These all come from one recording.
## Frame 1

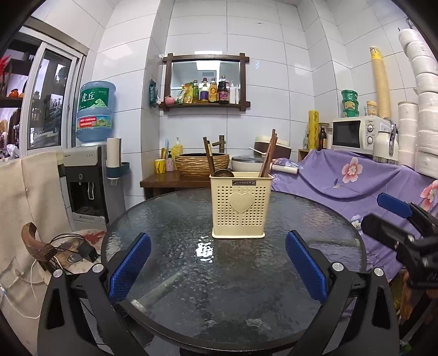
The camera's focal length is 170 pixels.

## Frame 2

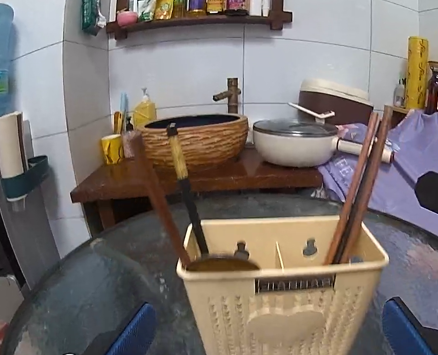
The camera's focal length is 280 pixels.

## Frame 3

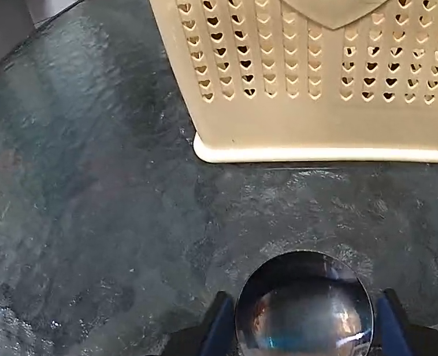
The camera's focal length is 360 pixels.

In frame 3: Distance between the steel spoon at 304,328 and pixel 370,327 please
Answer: 2.1 centimeters.
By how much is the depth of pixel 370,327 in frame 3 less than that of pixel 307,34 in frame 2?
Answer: 100.8 centimeters.
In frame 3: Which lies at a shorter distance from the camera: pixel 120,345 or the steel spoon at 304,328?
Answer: The steel spoon at 304,328.
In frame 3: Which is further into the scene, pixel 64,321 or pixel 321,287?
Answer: Pixel 64,321.
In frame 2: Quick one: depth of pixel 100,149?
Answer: 108.0 centimeters.
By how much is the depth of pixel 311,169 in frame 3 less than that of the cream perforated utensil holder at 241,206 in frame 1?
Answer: 21.6 centimeters.
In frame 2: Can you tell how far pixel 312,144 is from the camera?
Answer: 80.1 centimeters.
